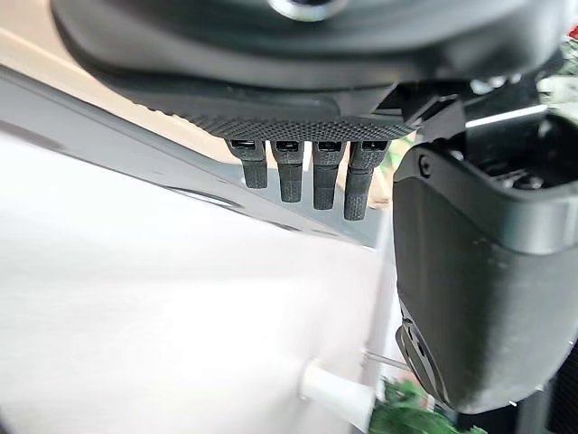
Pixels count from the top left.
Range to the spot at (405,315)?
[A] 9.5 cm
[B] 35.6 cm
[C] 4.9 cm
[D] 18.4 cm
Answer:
[A] 9.5 cm
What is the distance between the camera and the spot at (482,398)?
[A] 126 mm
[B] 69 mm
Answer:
[B] 69 mm
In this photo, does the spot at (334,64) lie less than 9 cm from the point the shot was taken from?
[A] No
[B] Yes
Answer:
[B] Yes
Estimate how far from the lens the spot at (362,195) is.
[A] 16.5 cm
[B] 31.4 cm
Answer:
[A] 16.5 cm
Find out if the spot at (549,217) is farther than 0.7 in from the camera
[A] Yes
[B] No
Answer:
[A] Yes
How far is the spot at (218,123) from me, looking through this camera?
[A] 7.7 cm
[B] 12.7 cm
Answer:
[A] 7.7 cm
